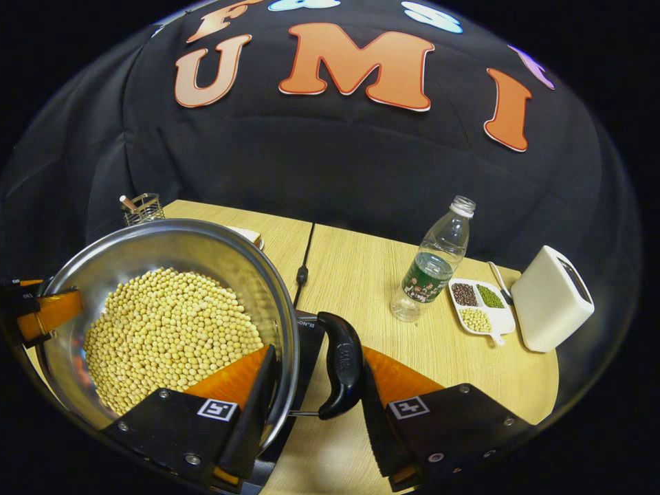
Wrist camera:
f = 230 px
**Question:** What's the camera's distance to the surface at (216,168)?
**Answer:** 55.3 cm.

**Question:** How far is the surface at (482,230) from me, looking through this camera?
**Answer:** 56.4 cm.

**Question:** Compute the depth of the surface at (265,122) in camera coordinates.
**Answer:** 45.8 cm.

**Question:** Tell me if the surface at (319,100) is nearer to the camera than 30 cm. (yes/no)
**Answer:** No.

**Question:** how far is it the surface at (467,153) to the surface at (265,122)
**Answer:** 52.3 cm.

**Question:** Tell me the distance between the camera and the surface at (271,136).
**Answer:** 48.5 cm.

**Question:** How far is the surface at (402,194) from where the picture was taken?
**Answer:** 55.6 cm.

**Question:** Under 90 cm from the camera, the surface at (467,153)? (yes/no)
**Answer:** Yes.

